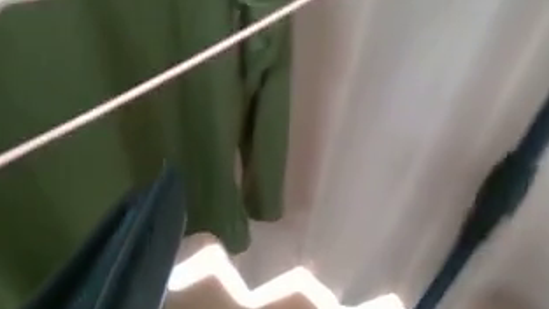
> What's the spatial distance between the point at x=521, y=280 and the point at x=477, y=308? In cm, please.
roughly 13.4 cm
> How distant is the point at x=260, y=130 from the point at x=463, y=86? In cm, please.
roughly 23.7 cm
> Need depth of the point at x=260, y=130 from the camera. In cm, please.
roughly 59.9 cm
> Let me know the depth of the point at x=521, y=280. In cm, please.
roughly 94.5 cm
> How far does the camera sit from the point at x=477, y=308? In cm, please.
roughly 104.6 cm
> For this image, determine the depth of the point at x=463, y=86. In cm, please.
roughly 63.6 cm
